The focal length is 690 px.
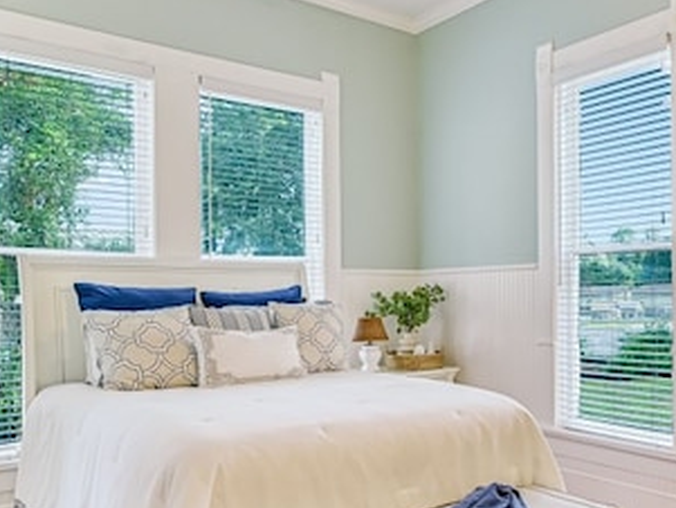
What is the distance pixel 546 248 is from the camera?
12.9 ft

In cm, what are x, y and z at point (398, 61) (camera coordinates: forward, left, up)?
(510, -48, 138)

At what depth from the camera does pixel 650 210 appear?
3361 millimetres

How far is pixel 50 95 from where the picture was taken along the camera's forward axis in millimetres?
3977

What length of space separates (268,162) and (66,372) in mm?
1708

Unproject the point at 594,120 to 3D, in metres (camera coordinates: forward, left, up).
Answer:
(3.71, -1.44, 0.75)

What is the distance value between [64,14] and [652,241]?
128 inches

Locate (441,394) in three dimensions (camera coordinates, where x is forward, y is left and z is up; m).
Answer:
(2.74, -0.43, -0.57)

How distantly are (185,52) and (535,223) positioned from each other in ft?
7.41

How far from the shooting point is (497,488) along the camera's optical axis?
7.58ft

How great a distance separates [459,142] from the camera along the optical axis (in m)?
4.70

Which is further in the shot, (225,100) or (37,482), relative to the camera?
(225,100)

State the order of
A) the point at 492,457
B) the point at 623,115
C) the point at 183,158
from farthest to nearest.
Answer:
the point at 183,158
the point at 623,115
the point at 492,457

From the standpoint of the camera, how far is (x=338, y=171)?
4765 millimetres

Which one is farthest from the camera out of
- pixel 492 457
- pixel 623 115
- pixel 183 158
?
pixel 183 158

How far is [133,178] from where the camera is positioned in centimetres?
415

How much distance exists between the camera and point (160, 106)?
421cm

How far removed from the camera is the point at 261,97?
4536 millimetres

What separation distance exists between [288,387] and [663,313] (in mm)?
1894

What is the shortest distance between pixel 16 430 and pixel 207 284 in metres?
1.18

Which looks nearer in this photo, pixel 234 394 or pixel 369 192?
pixel 234 394

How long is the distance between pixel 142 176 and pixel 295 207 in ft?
3.10

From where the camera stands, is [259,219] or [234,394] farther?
[259,219]
